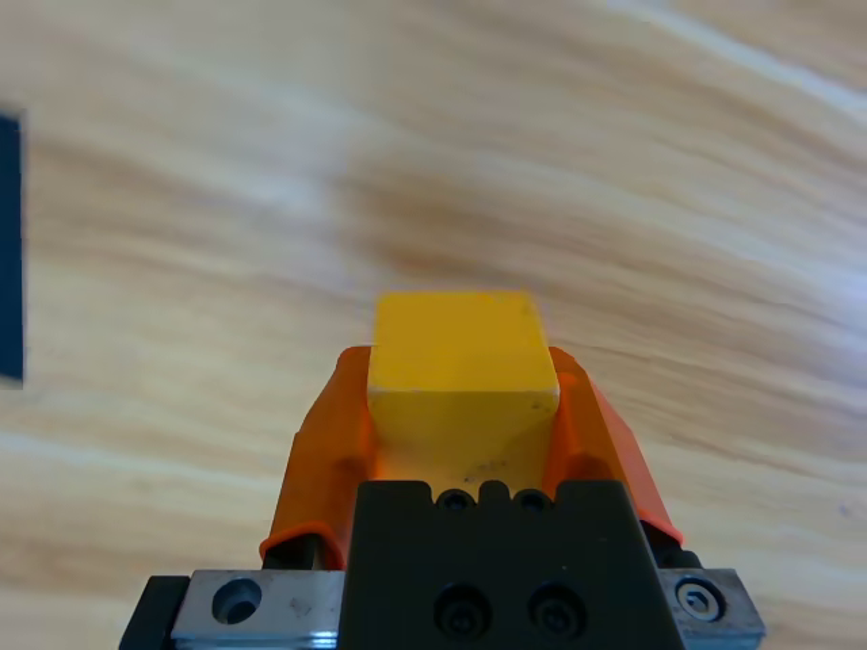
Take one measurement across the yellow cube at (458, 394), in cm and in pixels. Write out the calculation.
True size ≈ 4.3 cm
Opposite edges: (369, 394), (560, 394)
Apparent size = 560 − 369 = 191 px
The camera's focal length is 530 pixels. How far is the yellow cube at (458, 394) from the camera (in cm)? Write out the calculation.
Distance = focal length × true size ÷ apparent size = 530 × 4.3 ÷ 191 = 11.9 cm
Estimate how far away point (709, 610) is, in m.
0.079
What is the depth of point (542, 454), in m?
0.128
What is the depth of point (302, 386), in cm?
21.6
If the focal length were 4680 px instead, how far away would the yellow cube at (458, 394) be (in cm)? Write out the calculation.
Distance = focal length × true size ÷ apparent size = 4680 × 4.3 ÷ 191 = 105.4 cm
